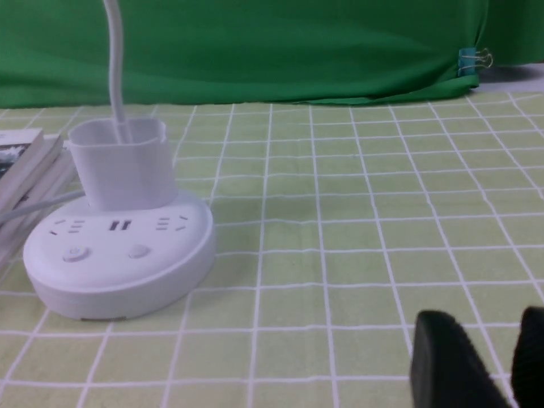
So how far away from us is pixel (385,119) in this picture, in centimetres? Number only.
59.6

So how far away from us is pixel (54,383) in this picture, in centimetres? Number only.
30.5

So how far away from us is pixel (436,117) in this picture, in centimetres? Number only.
59.8

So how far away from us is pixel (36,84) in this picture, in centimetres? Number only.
66.9

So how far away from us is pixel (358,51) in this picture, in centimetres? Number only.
61.9

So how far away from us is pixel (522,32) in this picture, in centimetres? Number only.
64.0

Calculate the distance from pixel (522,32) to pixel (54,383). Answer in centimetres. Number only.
64.0

